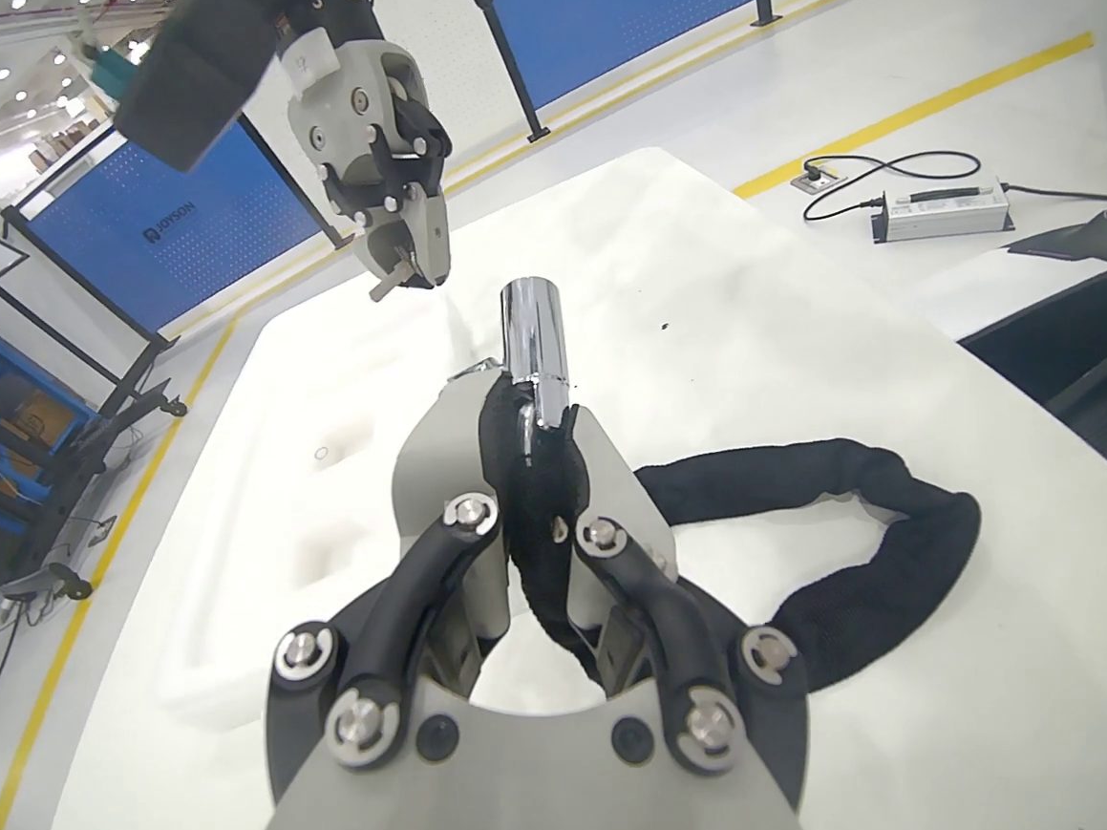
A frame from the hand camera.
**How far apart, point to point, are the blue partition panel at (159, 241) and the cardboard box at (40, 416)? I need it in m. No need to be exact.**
around 1.24m

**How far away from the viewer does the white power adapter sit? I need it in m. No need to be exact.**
around 0.96m

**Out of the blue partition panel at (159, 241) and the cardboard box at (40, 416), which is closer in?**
the cardboard box

